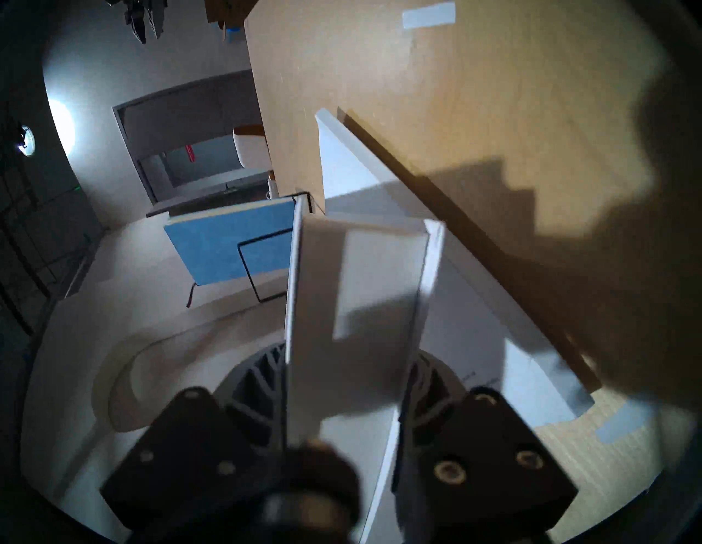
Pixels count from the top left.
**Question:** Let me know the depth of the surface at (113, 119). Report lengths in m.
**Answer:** It's 2.84 metres away.

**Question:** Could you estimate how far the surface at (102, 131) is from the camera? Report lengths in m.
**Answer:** 2.85 metres from the camera.

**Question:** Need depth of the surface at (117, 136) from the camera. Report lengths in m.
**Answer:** That's 2.98 metres.

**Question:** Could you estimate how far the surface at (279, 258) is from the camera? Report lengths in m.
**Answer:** Roughly 0.49 metres from the viewpoint.

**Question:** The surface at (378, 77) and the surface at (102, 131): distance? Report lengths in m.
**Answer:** Straight line: 4.53 metres.

